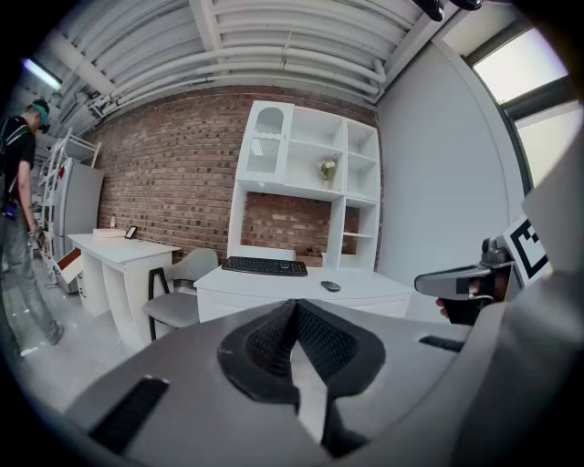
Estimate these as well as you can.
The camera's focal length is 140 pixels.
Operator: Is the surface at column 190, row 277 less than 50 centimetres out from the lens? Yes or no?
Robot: no
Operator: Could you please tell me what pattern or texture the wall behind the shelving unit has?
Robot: It has a reddish-brown brick pattern.
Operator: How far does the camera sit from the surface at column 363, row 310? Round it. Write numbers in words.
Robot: fifty centimetres
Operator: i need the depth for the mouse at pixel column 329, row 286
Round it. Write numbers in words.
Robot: fifty-three centimetres
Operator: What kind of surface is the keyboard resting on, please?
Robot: It is resting on a white desktop.
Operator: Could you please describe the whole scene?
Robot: A gripper with dark, textured fingers points toward a white desk holding a black keyboard and a mouse, with a tall white shelving unit rising behind it. A grey chair and another white desk are to the left, where a person in dark clothing stands near the edge of the view. On the right, there is a pale wall with a window and part of another hand-held device.
